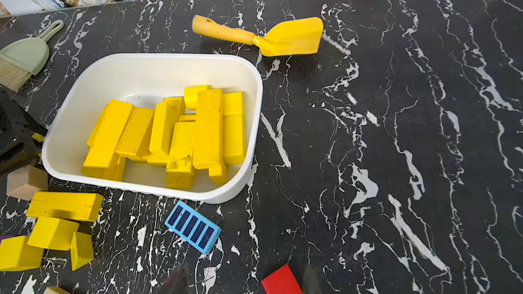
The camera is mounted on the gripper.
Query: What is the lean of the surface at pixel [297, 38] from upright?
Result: Around 79 deg
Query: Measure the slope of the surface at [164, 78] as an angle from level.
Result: Around 83 deg
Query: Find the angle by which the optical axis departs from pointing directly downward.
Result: Around 26 deg
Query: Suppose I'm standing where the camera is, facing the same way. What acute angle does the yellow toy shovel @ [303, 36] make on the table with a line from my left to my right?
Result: Around 8 deg
